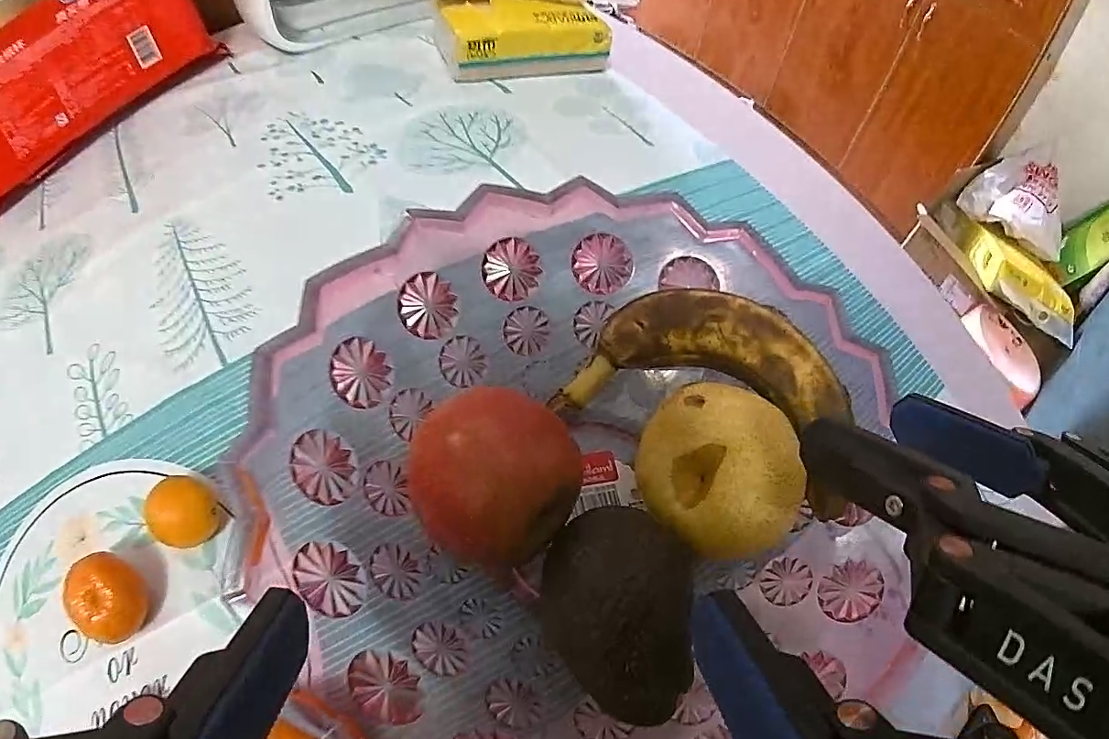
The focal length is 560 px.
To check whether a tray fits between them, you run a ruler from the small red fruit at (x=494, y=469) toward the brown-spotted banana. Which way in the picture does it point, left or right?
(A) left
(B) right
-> B
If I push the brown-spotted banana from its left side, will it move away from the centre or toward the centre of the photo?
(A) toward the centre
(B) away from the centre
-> B
